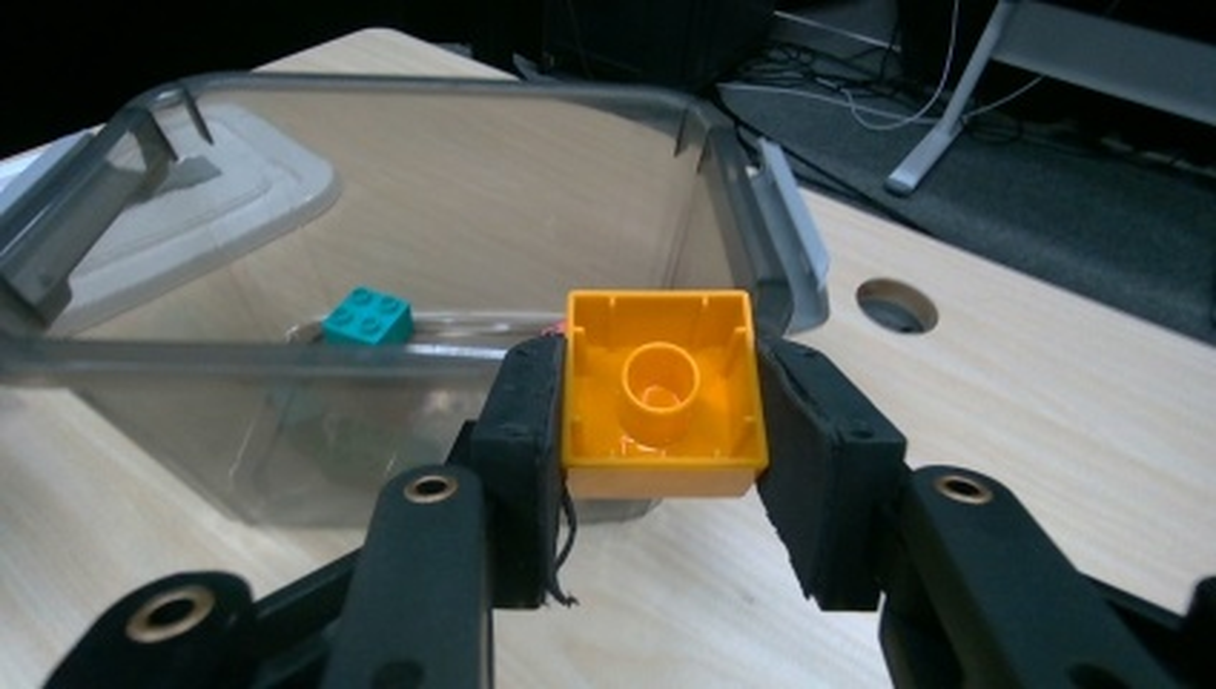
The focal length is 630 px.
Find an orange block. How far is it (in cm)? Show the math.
Position in the image: (661, 403)
Opposite edges: (665, 291), (665, 495)
Size in the image = 495 - 291 = 204 px
True size ≈ 3.6 cm
Distance from the camera = focal length * true size / size in the image = 630 * 3.6 / 204 = 11.1 cm
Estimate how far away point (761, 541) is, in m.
0.27
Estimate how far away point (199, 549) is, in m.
0.26
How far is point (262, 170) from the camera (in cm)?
28.0
